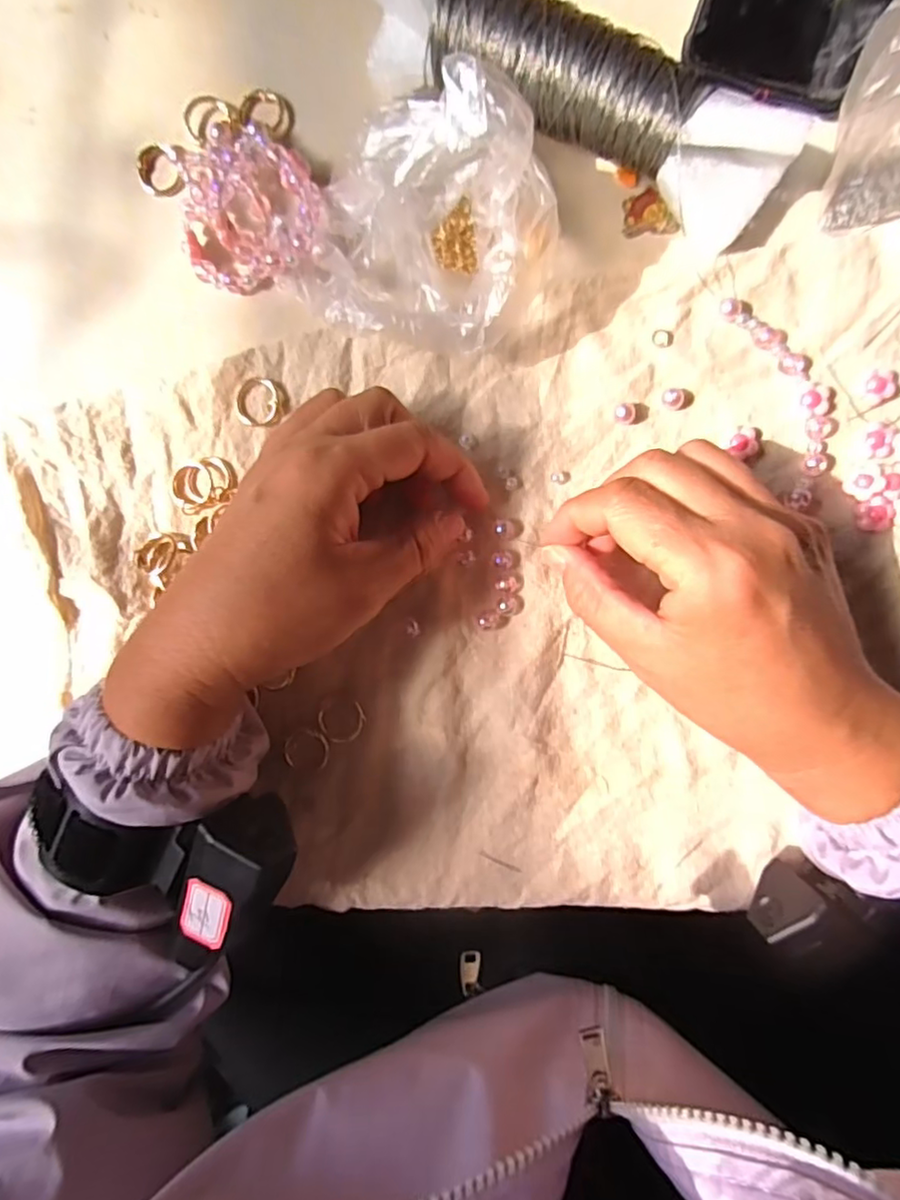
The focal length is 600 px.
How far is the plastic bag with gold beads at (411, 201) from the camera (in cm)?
23.8
